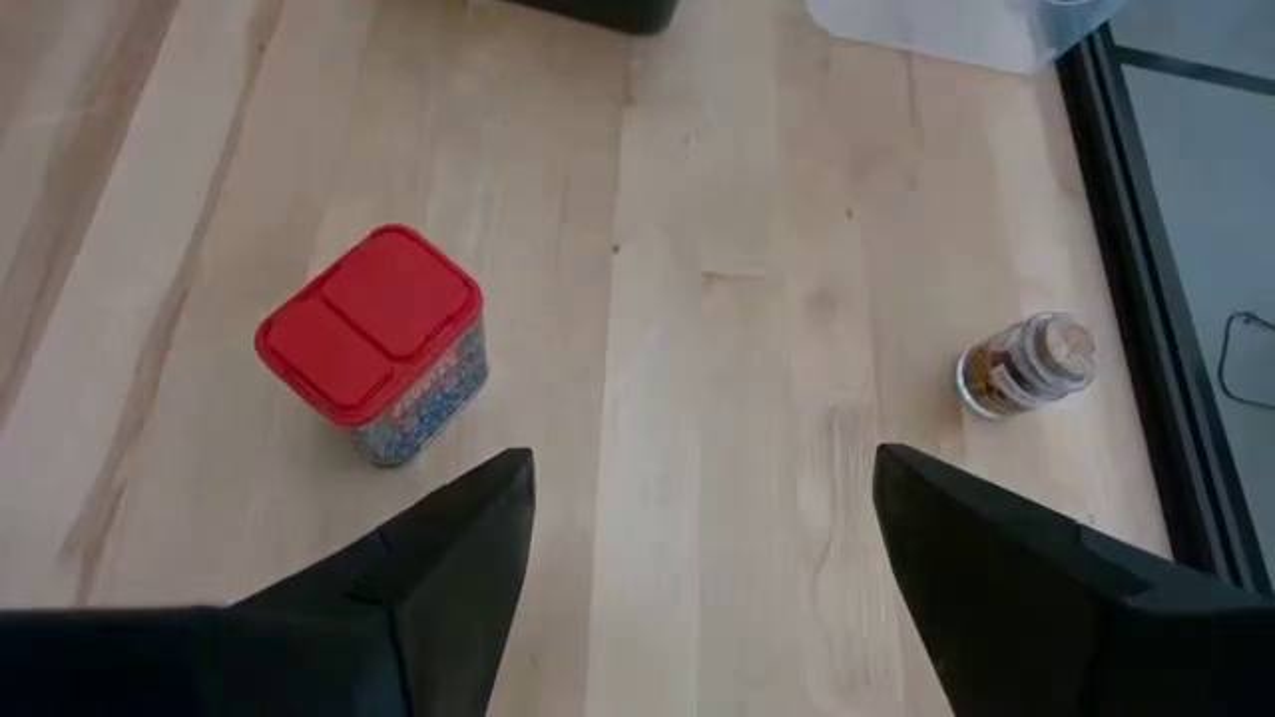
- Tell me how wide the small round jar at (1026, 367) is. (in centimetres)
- 4.0 cm.
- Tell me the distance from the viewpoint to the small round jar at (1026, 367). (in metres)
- 0.297 m.
